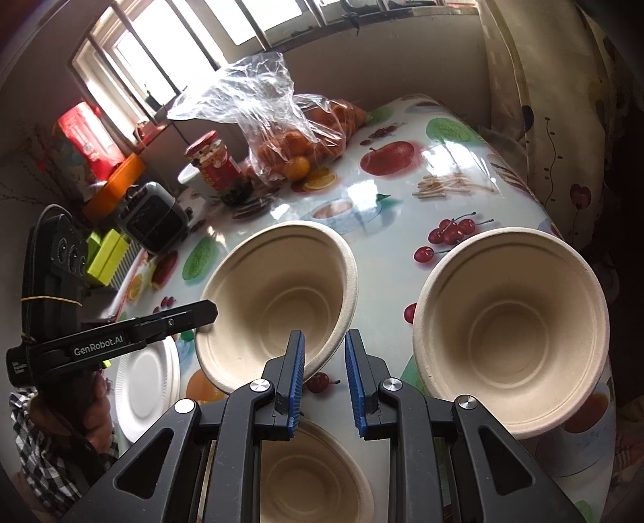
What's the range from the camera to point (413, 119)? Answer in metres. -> 0.338m
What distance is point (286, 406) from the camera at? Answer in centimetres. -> 7.2cm
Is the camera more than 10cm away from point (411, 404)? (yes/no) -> no
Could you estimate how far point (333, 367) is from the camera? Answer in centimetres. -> 19.2cm
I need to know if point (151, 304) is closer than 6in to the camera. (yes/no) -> no
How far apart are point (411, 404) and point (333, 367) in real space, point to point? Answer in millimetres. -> 130mm
